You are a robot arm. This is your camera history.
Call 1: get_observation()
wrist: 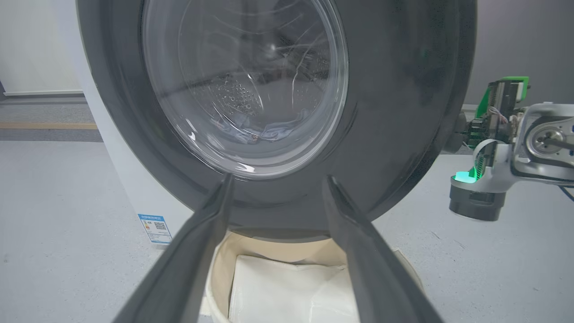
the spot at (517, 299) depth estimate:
49.8 centimeters
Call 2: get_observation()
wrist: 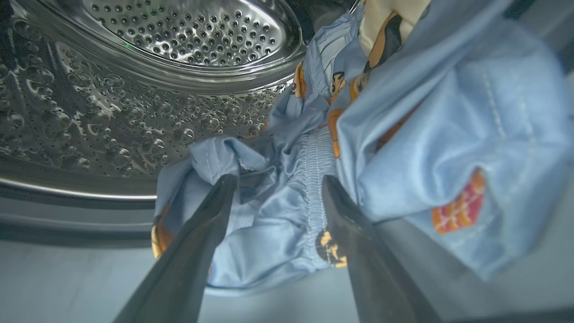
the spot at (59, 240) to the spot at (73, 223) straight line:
1.1 centimeters
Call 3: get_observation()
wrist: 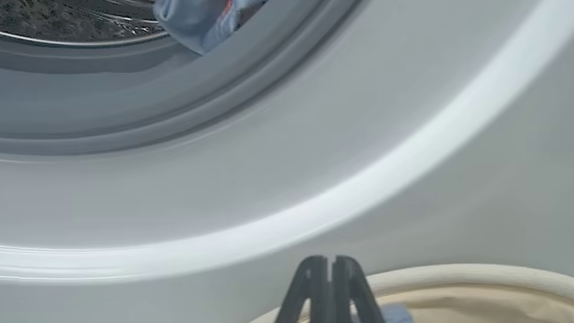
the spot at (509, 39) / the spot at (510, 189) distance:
7.8 centimeters
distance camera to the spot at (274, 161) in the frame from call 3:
24.2 centimeters
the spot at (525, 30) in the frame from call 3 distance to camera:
18.9 centimeters
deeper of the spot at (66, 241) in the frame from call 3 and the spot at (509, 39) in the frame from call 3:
the spot at (66, 241) in the frame from call 3
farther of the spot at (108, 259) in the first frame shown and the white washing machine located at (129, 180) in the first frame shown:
the spot at (108, 259) in the first frame shown
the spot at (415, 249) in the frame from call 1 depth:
63.0 centimeters
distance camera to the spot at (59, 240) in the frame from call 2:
12.5 centimeters
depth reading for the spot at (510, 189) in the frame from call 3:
22.7 centimeters
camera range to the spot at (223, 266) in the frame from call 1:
39.3 centimeters
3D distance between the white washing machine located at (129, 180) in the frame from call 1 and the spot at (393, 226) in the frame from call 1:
74.5 centimeters
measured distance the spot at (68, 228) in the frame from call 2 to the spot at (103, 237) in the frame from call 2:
2.1 centimeters
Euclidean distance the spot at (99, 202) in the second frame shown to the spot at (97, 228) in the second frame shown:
2.0 centimeters
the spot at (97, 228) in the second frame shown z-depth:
13.6 centimeters
